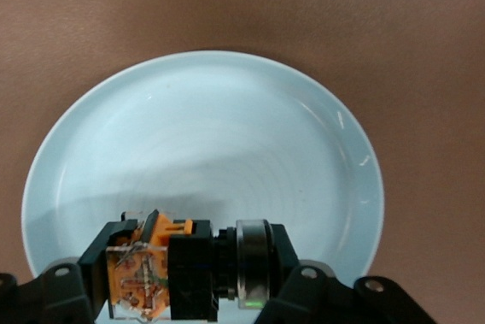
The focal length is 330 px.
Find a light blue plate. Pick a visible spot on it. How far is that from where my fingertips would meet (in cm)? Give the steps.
Where the fingertips would meet: at (194, 247), depth ≈ 16.4 cm
Light blue plate: at (223, 138), depth ≈ 16.9 cm
Forward = object depth - fingertip depth = 16.9 - 16.4 = 0.5 cm
Right of the fingertips ≈ 1.4 cm
Down from the fingertips ≈ -5.4 cm
Straight-line distance = √(forward² + right² + down²) = √(0.5² + 1.4² + (-5.4)²) = 5.6 cm
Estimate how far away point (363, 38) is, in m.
0.169
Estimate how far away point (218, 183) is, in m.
0.176
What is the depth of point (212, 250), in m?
0.129
